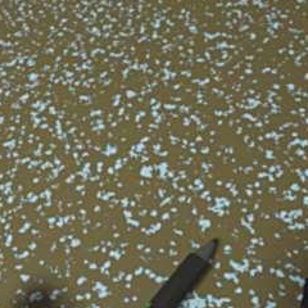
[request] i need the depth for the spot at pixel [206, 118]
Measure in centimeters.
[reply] Approximately 19.3 centimeters.
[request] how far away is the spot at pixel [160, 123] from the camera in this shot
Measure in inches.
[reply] 7.6 inches.
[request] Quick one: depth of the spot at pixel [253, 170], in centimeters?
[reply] It's roughly 17.4 centimeters from the lens.
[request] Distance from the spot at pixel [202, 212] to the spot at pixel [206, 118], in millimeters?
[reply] 49 millimeters
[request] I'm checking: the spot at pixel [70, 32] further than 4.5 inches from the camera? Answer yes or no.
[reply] yes
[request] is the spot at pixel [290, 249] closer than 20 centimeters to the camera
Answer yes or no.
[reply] yes
